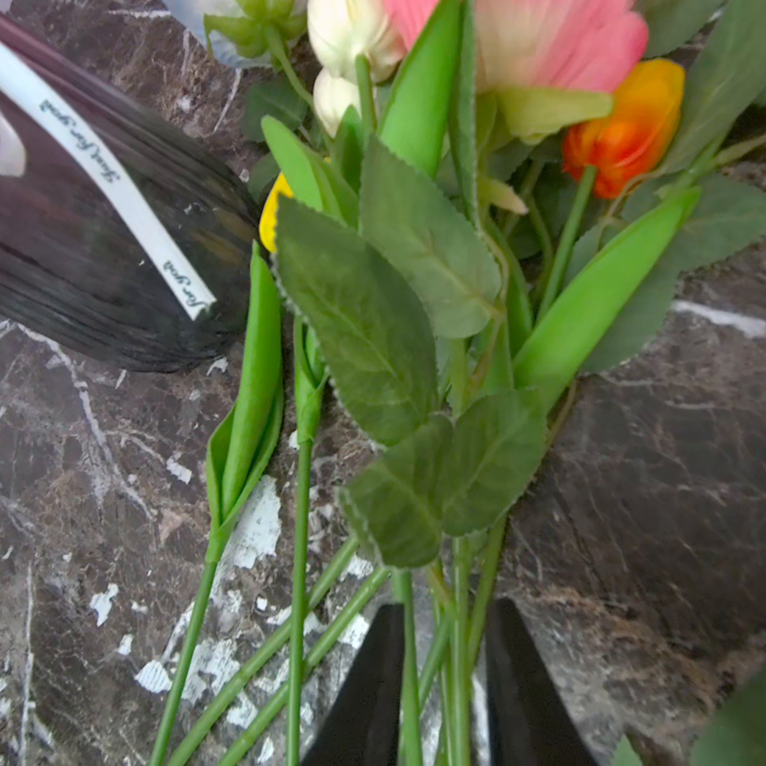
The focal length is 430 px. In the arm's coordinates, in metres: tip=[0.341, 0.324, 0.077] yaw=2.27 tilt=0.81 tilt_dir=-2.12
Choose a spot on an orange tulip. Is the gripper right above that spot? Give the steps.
Orange tulip: at (621, 142)
Where the gripper would land: (493, 591)
Error right in the image: about 0.054 m
Error up in the image: about 0.133 m
Image right, in the arm's axes = (cos(yaw), sin(yaw)) = (cos(2.27), sin(2.27)) = (-0.644, 0.765)
Image up, in the arm's axes = (-sin(yaw), cos(yaw)) = (-0.765, -0.644)
Move = error right * image right + error up * image up = 0.054 * (-0.644, 0.765) + 0.133 * (-0.765, -0.644) = (-0.137, -0.044) m
New position = tip + move = (0.341, 0.324) + (-0.137, -0.044) = (0.204, 0.280) m
Distance to move = sqrt((-0.137)^2 + (-0.044)^2) = 0.144 m
Lined up (within 0.02 m)? 0.144 >= 0.02, so no
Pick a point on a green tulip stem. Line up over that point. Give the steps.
Green tulip stem: at (570, 232)
Where the gripper would land: (493, 591)
Error right in the image: about 0.036 m
Error up in the image: about 0.110 m
Image right, in the arm's axes = (cos(yaw), sin(yaw)) = (cos(2.27), sin(2.27)) = (-0.644, 0.765)
Image up, in the arm's axes = (-sin(yaw), cos(yaw)) = (-0.765, -0.644)
Move = error right * image right + error up * image up = 0.036 * (-0.644, 0.765) + 0.110 * (-0.765, -0.644) = (-0.107, -0.043) m
New position = tip + move = (0.341, 0.324) + (-0.107, -0.043) = (0.234, 0.281) m
Distance to move = sqrt((-0.107)^2 + (-0.043)^2) = 0.115 m
Already lined up (within 0.02 m)? 0.115 >= 0.02, so no
